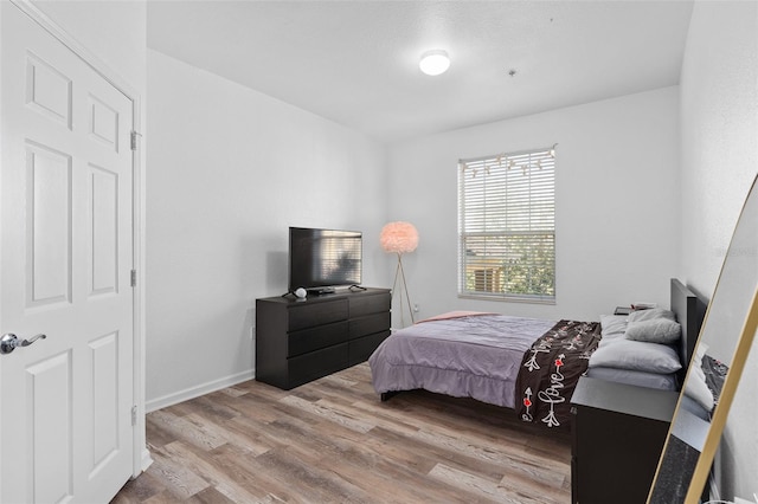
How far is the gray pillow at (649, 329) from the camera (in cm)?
239.3
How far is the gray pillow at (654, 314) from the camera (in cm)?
286.6
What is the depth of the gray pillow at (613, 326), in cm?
310.2
